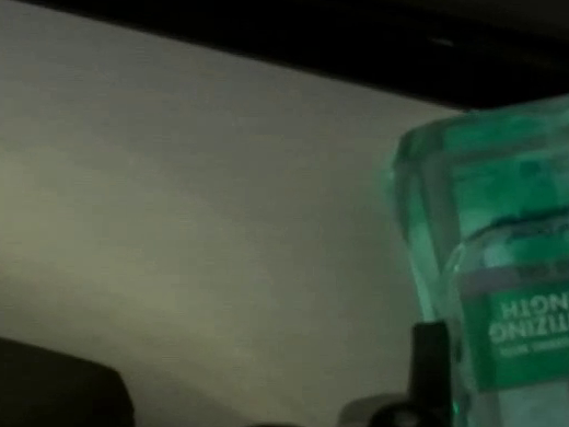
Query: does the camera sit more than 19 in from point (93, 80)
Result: no
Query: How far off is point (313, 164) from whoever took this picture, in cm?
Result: around 19.5 cm
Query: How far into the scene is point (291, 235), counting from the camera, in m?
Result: around 0.197 m
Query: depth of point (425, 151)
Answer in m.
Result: around 0.150 m
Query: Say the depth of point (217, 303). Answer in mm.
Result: around 204 mm
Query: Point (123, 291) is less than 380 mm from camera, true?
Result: yes
